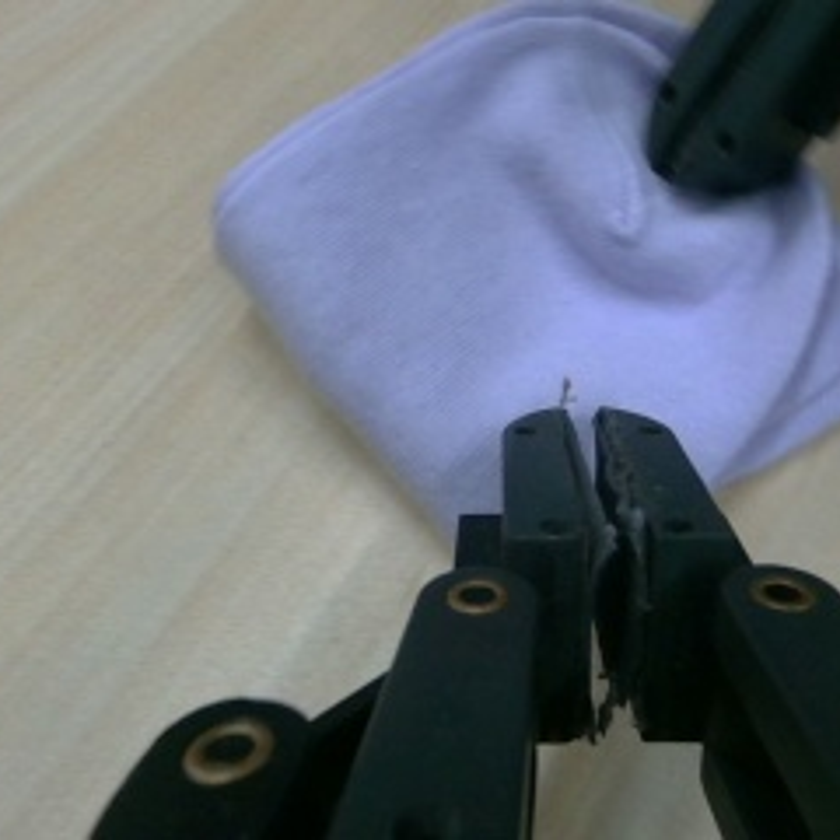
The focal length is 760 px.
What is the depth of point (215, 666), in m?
0.110
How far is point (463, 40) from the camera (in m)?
0.112
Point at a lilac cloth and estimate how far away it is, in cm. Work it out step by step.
Location: (474, 260)
Endpoints: (405, 65), (715, 485)
Size in the image = √((715 - 405)² + (485 - 65)²) = 522 px
True size ≈ 7.4 cm
Depth = focal length × true size / size in the image = 760 × 7.4 / 522 = 10.8 cm
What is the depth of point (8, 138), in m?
0.155
